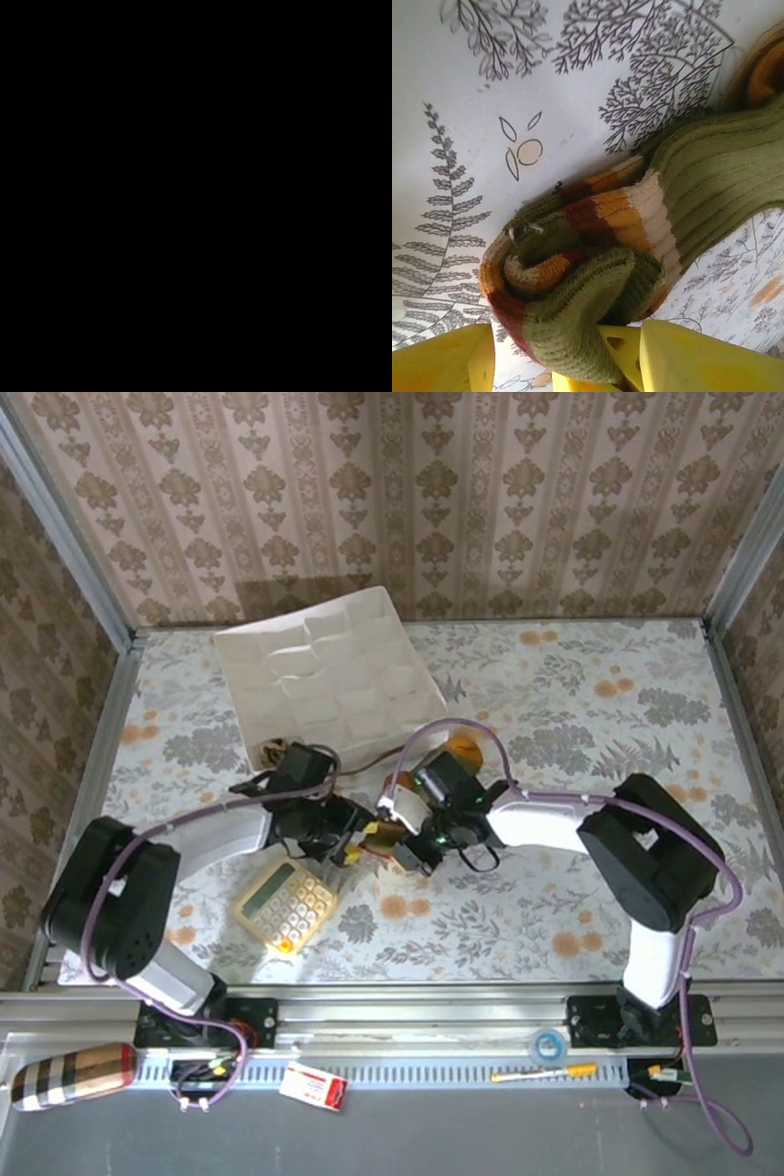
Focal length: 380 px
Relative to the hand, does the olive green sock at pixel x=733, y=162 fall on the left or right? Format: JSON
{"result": "right"}
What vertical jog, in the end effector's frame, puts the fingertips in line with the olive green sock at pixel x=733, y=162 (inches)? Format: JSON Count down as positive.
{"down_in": -1.2}
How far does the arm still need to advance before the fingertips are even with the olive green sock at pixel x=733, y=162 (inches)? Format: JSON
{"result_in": 1.9}
